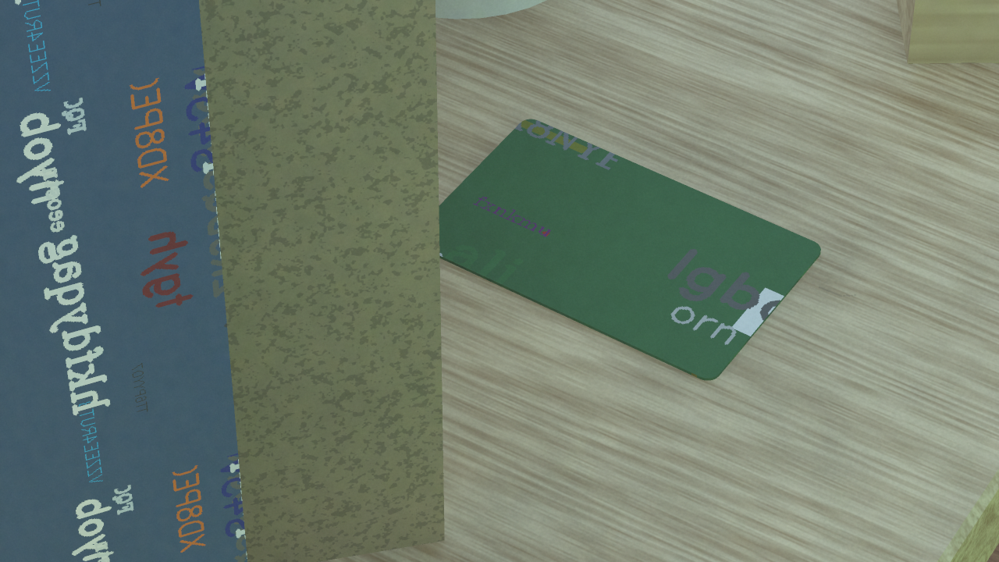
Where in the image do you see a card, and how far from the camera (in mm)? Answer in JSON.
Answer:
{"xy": [621, 248], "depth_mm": 747}

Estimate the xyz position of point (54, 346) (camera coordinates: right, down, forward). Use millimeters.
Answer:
(-71, 10, 492)

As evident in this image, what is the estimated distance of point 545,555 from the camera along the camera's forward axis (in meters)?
0.679

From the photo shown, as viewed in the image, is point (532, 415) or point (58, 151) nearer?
point (58, 151)

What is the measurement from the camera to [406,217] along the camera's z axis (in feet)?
2.004

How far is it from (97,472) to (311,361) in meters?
0.122

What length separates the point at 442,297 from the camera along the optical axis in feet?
2.414

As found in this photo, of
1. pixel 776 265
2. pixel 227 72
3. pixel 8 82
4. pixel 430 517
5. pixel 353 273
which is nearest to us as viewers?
pixel 8 82

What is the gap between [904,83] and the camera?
31.13 inches

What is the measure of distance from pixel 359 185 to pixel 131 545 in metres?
0.102

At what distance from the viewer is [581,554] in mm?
679

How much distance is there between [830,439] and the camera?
0.704 metres

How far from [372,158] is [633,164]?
18.0 cm

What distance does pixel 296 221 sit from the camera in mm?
605

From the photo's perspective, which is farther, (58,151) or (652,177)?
(652,177)

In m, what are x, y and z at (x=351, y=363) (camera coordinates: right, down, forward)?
(-0.030, 0.017, 0.636)

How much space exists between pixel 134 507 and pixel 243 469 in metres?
0.127

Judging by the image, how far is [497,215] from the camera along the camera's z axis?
0.755 meters
